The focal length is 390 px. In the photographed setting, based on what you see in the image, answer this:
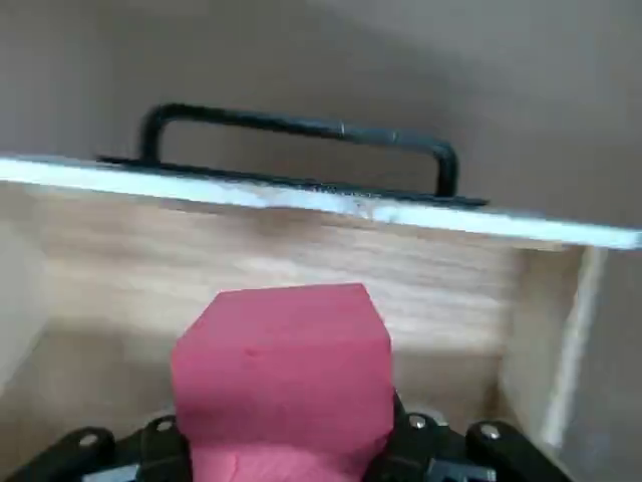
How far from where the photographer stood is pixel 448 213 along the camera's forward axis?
177 mm

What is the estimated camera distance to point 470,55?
0.336 m

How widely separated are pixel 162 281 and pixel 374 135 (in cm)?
16.6

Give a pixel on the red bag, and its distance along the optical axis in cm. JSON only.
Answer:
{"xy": [282, 380], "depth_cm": 9.7}

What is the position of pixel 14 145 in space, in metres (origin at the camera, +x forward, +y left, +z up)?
(0.328, 0.262, 0.083)

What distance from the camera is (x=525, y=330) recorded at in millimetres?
265

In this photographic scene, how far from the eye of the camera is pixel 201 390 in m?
0.098

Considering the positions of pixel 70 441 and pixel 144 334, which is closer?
pixel 70 441

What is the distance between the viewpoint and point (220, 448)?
99 millimetres

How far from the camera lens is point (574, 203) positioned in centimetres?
36.9

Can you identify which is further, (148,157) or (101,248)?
(101,248)

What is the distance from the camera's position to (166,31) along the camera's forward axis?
32.1 centimetres

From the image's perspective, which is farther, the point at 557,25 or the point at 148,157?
the point at 557,25

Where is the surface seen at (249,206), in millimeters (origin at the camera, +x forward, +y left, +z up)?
(176, 33, 16)

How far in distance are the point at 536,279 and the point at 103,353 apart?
29.8 cm

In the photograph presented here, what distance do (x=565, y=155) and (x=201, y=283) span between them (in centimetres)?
34.3

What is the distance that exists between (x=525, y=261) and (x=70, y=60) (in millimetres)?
392

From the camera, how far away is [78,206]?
0.805 feet
